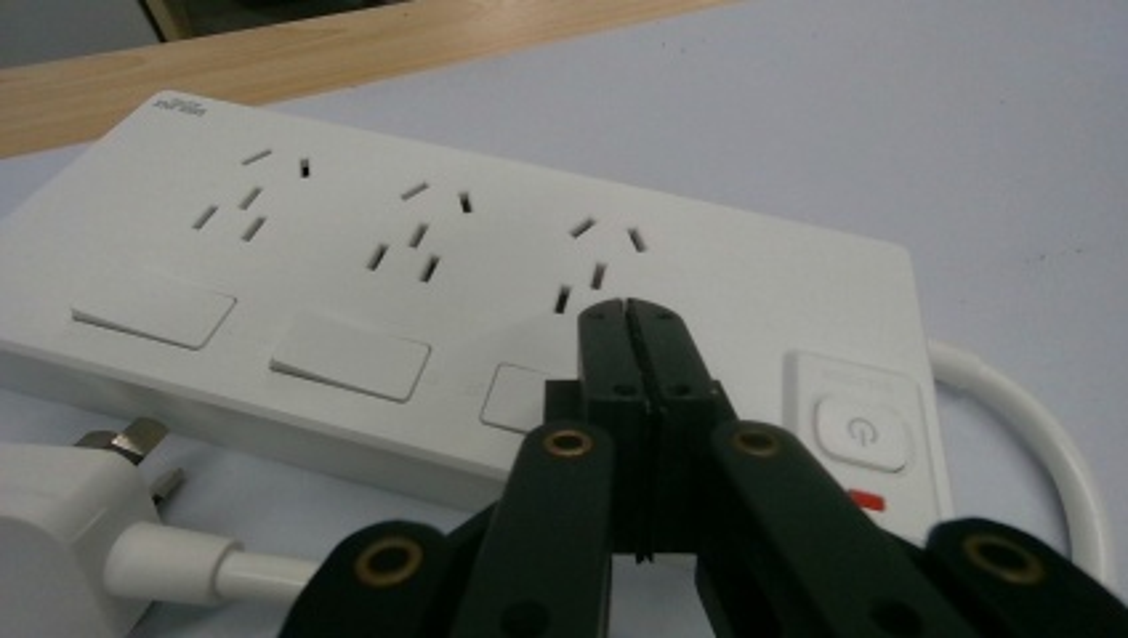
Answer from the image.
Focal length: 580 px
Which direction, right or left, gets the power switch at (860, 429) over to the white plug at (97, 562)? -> left
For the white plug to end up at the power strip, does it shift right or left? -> right
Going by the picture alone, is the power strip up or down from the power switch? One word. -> up
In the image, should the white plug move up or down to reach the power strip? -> up
